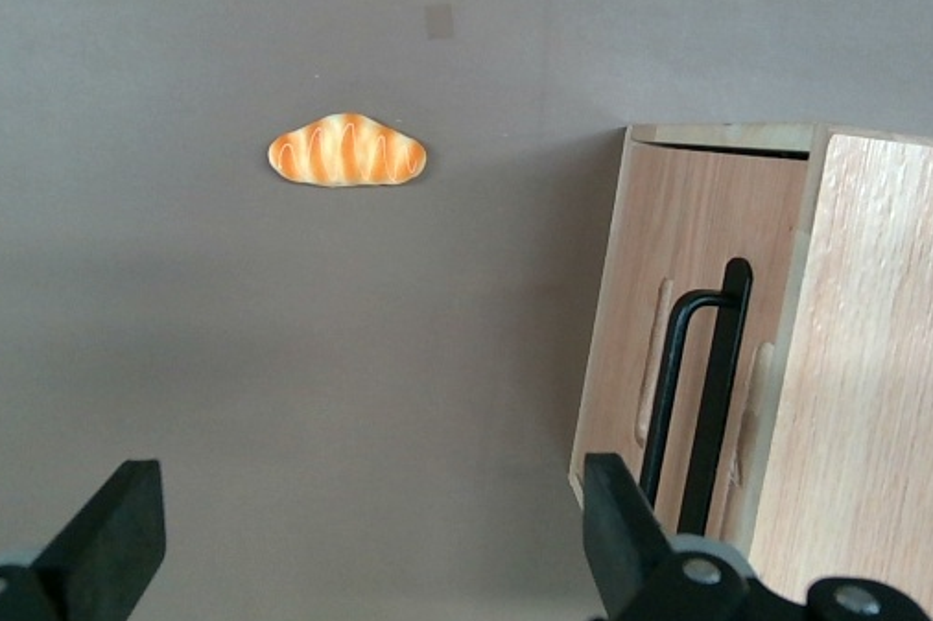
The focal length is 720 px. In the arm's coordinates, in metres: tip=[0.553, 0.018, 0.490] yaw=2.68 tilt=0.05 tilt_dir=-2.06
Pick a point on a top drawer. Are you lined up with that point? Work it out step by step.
Top drawer: at (679, 306)
Spot straight below the gripper: (405, 201)
Gap right in the picture ≈ 0.155 m
Gap up in the picture ≈ -0.031 m
Picture right, in the arm's axes = (cos(yaw), sin(yaw)) = (cos(2.68), sin(2.68)) = (-0.895, 0.445)
Picture up, in the arm's axes = (-sin(yaw), cos(yaw)) = (-0.445, -0.895)
Move = gap right * picture right + gap up * picture up = 0.155 * (-0.895, 0.445) + (-0.031) * (-0.445, -0.895) = (-0.125, 0.097) m
Target = tip + move = (0.553, 0.018) + (-0.125, 0.097) = (0.428, 0.115) m
Distance to move = sqrt((-0.125)^2 + 0.097^2) = 0.158 m
Lined up (within 0.02 m)? 0.158 >= 0.02, so no
